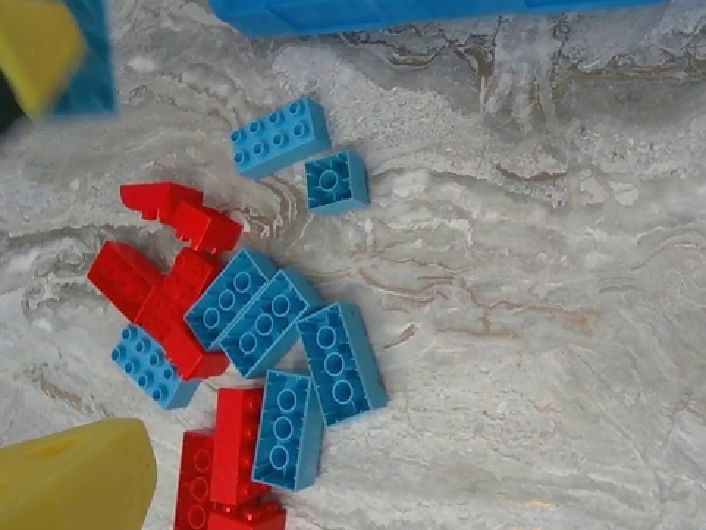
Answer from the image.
<question>Trimming the picture from its right side, which would disappear sooner: the light blue lego near column 140, row 356 or the light blue brick near column 342, row 363?</question>
<answer>the light blue brick</answer>
<question>If my eyes are on the light blue lego near column 140, row 356 and I'm where the camera is, should I glance right or left to spot the light blue brick near column 342, row 363?</question>
<answer>right</answer>
